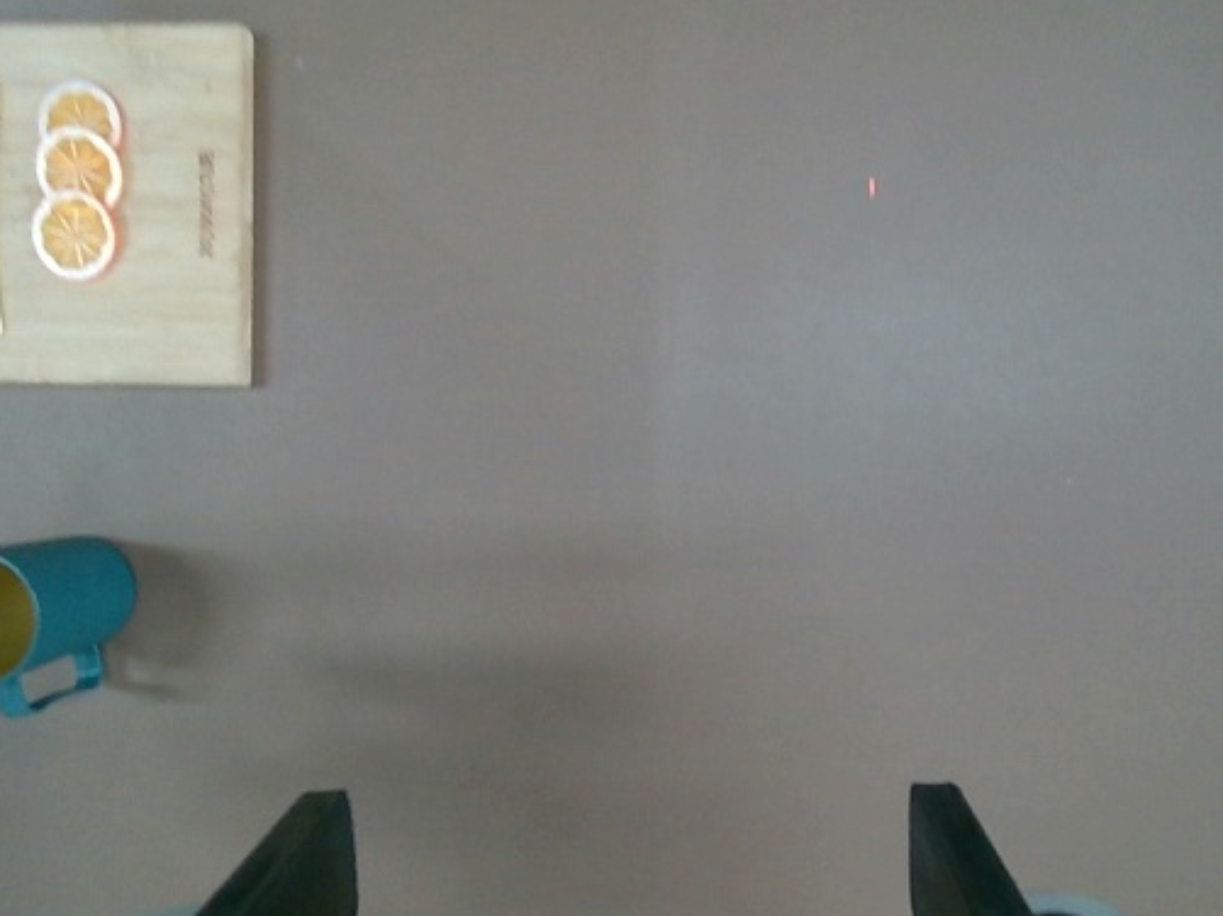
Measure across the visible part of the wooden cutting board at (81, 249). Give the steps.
Physical size ≈ 23.6 cm
Edge pixels: (81, 25), (81, 383)
Size in pixels = 383 - 25 = 358 px
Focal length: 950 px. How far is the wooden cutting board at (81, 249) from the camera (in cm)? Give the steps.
Depth = focal length × physical size / size in pixels = 950 × 23.6 / 358 = 62.6 cm
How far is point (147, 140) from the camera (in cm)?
61.2
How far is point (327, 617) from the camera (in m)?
0.636
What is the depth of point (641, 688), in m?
0.626
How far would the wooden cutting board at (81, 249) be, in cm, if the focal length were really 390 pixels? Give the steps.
Depth = focal length × physical size / size in pixels = 390 × 23.6 / 358 = 25.7 cm
